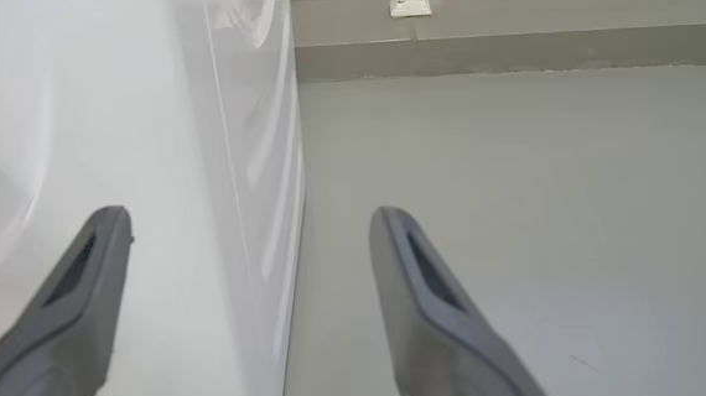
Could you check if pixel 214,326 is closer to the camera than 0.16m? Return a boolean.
false

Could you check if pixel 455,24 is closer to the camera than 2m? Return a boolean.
true

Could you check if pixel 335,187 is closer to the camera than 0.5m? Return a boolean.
false

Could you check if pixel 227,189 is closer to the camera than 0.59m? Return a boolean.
true

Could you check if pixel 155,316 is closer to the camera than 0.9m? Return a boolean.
true

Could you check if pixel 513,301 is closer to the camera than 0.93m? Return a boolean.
true

